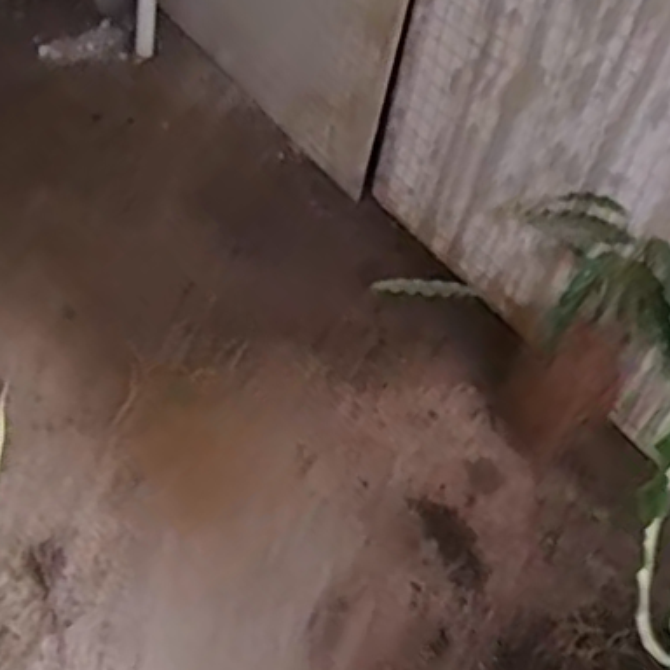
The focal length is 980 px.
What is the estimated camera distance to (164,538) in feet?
3.02

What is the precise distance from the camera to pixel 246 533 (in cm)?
91.9

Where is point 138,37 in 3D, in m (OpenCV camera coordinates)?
(-0.273, -0.414, 1.373)

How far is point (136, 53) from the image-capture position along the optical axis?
1.38m

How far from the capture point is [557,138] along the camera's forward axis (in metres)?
0.94

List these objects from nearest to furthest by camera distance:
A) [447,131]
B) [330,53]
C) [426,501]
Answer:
[426,501], [447,131], [330,53]

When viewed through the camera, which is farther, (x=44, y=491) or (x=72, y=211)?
(x=72, y=211)

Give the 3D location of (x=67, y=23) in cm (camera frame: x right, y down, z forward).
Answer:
(-39.9, -46.4, 147.3)

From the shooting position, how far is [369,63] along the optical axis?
113.5 centimetres

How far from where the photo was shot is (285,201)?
124.3 cm

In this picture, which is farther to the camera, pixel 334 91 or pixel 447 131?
pixel 334 91

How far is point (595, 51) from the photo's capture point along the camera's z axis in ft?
2.83

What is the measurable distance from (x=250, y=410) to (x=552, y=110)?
16.69 inches

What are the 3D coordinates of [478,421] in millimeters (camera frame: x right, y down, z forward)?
(148, 89, 1006)

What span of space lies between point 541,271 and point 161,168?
22.42 inches

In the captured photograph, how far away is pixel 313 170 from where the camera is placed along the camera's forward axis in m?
1.23

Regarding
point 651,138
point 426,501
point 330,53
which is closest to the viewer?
point 651,138

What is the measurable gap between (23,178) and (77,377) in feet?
1.25

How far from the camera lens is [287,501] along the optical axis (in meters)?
0.94

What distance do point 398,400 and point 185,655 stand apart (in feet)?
1.09

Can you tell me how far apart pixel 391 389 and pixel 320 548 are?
201 millimetres

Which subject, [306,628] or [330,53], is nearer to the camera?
[306,628]

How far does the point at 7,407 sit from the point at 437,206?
51.5cm
